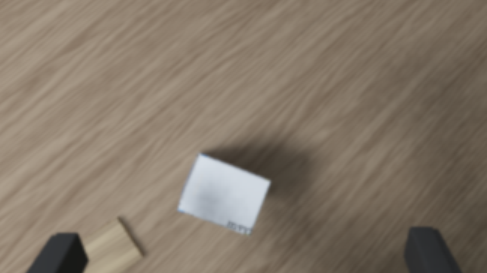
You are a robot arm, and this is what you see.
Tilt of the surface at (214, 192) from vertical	90 deg
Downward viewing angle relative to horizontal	82 deg
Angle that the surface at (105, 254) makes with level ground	0 deg
